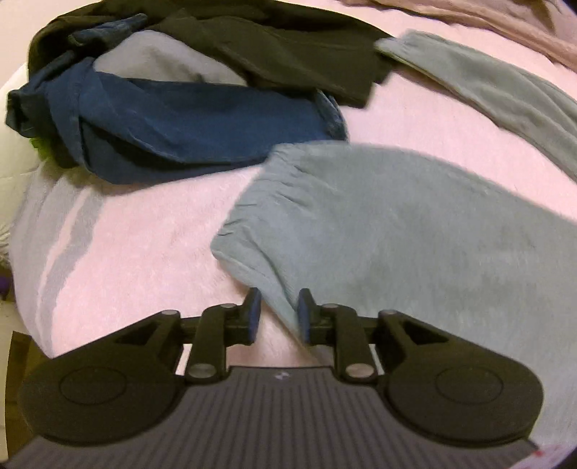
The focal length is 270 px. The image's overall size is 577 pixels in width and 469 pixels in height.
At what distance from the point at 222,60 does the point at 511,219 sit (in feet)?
1.314

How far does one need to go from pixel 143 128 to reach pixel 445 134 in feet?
1.126

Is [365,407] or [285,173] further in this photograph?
[285,173]

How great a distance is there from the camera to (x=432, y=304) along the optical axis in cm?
16.1

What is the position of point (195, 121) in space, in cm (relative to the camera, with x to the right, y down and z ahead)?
(-10.9, -13.8, 29.4)

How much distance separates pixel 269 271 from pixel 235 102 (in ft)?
0.792

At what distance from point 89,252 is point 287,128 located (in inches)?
11.10

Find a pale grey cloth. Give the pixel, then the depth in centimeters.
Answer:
[155,61], 28.5 centimeters

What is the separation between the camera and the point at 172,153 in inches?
10.29

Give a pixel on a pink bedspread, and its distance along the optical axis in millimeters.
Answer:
(144, 252), 244 millimeters

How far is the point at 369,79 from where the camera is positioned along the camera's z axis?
29.8 cm

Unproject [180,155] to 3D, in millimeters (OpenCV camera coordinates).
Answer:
(-112, -83, 263)

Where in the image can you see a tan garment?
(486, 21)

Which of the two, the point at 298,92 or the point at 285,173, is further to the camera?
the point at 298,92

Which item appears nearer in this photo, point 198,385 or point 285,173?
point 198,385

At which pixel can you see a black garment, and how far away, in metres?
(288, 47), 0.339 metres

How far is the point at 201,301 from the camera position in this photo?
8.15 inches

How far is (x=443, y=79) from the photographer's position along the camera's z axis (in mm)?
263

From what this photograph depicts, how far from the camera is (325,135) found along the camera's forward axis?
0.875 feet

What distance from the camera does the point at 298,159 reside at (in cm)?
23.6

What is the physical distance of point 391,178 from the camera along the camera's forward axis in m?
0.210
